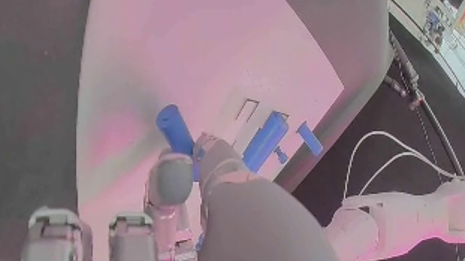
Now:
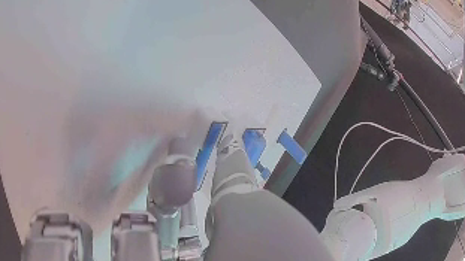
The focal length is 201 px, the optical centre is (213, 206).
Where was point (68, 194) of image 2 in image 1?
[127, 130]
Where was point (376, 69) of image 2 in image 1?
[399, 85]
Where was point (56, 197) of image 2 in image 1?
[117, 130]
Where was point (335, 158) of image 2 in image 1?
[349, 160]
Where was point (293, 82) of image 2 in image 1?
[318, 80]
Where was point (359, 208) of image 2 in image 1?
[365, 209]
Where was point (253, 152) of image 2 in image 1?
[275, 135]
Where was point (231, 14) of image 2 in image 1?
[274, 14]
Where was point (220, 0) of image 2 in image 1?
[268, 2]
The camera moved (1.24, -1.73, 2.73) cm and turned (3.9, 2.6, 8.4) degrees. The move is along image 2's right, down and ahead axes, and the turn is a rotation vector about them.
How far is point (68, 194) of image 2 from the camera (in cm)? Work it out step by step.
In image 1: (127, 130)
Lens distortion: too large to triangulate
Estimated depth ≈ 9.0 cm
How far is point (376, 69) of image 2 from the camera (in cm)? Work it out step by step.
In image 1: (399, 85)
Lens distortion: too large to triangulate
Estimated depth ≈ 51.4 cm
